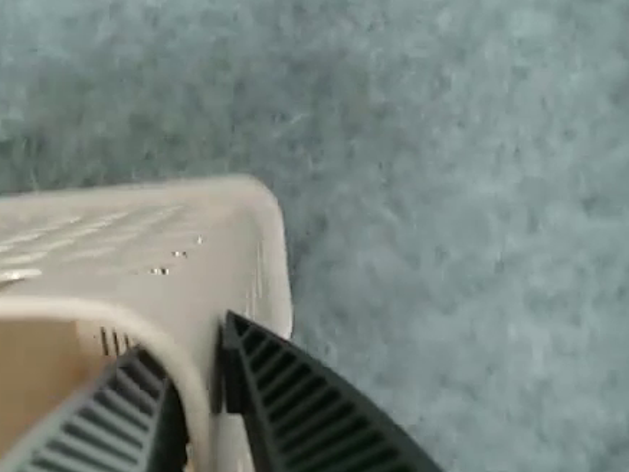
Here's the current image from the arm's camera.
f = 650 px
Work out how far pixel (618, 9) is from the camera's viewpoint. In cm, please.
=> 29 cm
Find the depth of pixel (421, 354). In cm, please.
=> 29 cm
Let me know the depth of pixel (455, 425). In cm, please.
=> 29 cm
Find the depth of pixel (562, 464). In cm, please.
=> 29 cm
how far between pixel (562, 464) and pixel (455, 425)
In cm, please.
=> 5 cm
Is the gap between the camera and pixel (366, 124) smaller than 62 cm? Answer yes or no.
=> Yes
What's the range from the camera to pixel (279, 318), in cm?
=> 29 cm
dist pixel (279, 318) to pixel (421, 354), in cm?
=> 6 cm
